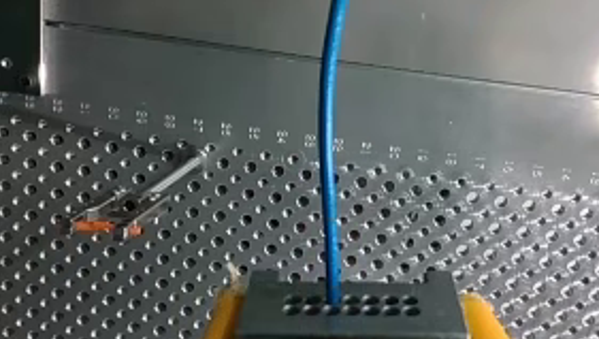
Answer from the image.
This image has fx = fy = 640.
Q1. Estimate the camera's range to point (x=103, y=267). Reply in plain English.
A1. Somewhere near 495 millimeters.

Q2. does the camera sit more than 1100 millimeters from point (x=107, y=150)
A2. no

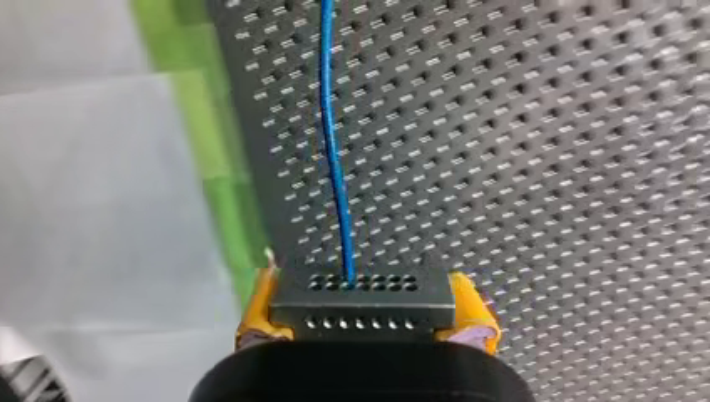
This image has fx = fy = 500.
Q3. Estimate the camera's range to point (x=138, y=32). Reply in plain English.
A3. Somewhere near 343 millimeters.

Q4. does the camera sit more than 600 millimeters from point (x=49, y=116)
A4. no

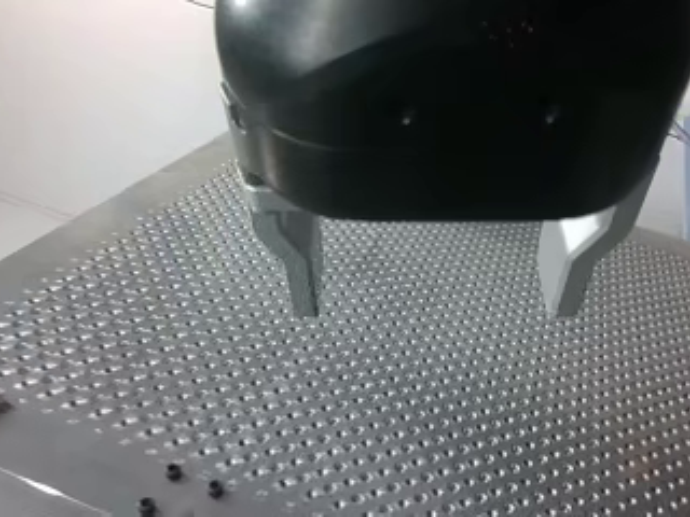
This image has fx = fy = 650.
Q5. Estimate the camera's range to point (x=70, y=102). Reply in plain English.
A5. Somewhere near 1820 millimeters.

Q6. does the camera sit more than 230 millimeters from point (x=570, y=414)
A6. yes

